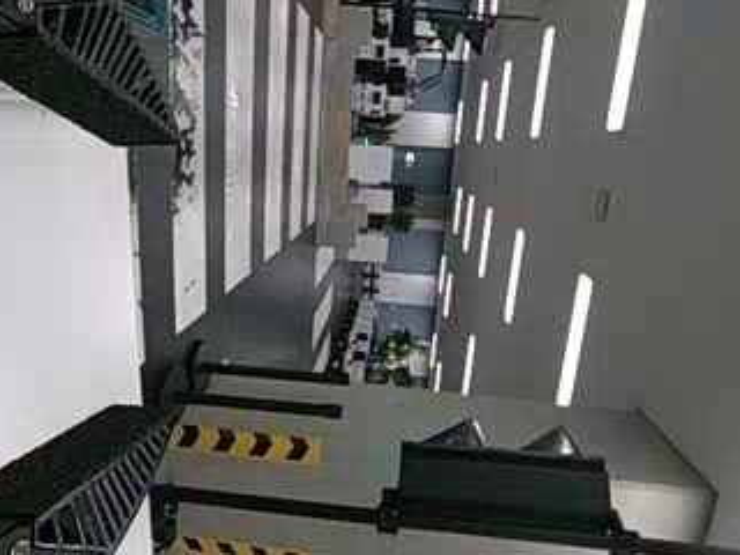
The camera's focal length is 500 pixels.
How far apart are the surface at (431,243) and the surface at (662,484) in real space, point to point in m? Number only. Answer: 10.79
How far apart are the surface at (553,359) and the surface at (470,336) in real space, point to point in m? Number only. Answer: 4.51
How far apart are the surface at (570,227) and the surface at (200,366) in real space, point to point in m? Number only. Answer: 3.54
Check whether the surface at (470,336) lies at a greater depth than the surface at (200,366). Write 1 for yes and 0 for no. Answer: 1
What's the camera's distance to the surface at (553,359) in m? Number only. Answer: 4.80
